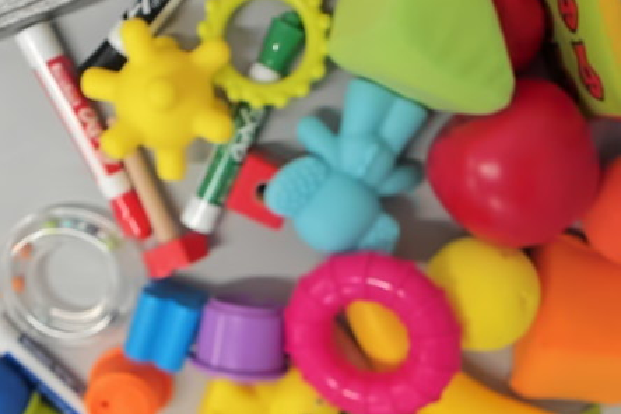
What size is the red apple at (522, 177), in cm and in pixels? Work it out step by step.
Physical size ≈ 6.7 cm
Edges: (484, 116), (558, 233)
Apparent size = √((558 − 484)² + (233 − 116)²) = 138 px
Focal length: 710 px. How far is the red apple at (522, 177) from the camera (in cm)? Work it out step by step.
Distance = focal length × physical size / apparent size = 710 × 6.7 / 138 = 34.5 cm
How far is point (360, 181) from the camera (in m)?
0.364
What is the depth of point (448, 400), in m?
0.409
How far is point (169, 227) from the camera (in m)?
0.394
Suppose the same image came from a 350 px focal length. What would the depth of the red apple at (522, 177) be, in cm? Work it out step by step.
Distance = focal length × physical size / apparent size = 350 × 6.7 / 138 = 17.0 cm
